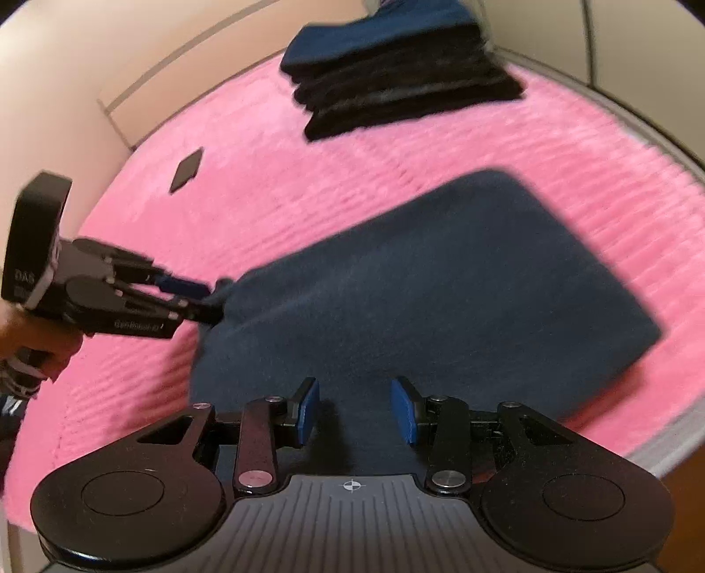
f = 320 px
What's the z-distance of the bed at x=411, y=154 from the camera?
a: 34.5 centimeters
b: 55.3 centimeters
c: 13.5 centimeters
d: 21.6 centimeters
a

What depth would a depth sensor at the camera report for the garment at x=432, y=282?
a: 18.5 centimeters
b: 4.8 centimeters
c: 2.4 centimeters
d: 9.4 centimeters
a

am i right that the surface at x=314, y=187 is further from camera than the surface at x=176, y=205
a: No
b: Yes
a

Estimate the distance that separates the garment at x=432, y=282 and the bed at x=411, y=154.
a: 22.5 centimeters
b: 43.6 centimeters
a

Check whether the distance from the camera to the surface at x=393, y=187 exceeds 20 centimeters.
a: No
b: Yes
b

How far off is the surface at x=430, y=135 from whoever took this picture?
a: 59.7 centimeters
b: 168.5 centimeters
c: 35.6 centimeters
d: 100.3 centimeters
c

The surface at x=455, y=194 vs the surface at x=343, y=169: is the first one farther from the camera?
a: Yes
b: No
b

